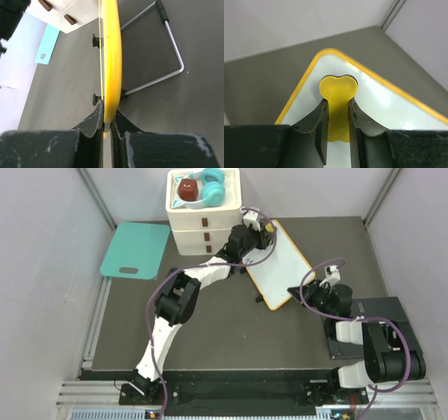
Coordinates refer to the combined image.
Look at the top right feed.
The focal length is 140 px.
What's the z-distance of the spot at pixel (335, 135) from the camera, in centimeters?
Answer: 14.0 cm
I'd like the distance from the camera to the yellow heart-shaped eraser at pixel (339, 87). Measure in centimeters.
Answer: 12.8 cm
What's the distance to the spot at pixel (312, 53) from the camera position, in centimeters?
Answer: 36.7 cm
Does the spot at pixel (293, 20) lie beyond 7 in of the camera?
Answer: Yep
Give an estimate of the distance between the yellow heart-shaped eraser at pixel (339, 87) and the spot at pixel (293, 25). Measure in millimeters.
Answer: 258 mm
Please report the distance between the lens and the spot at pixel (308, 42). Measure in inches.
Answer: 15.1 in
